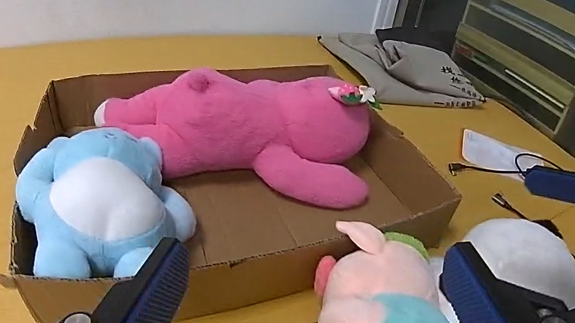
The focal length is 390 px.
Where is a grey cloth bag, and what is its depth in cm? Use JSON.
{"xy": [403, 72], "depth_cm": 80.6}
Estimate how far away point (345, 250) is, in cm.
33.4
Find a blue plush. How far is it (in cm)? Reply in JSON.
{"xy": [97, 202], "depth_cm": 27.1}
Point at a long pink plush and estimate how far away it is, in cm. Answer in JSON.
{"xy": [211, 121], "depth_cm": 42.0}
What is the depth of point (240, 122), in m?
0.43
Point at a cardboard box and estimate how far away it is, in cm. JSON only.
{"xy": [243, 266], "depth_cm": 28.5}
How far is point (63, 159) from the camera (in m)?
0.30
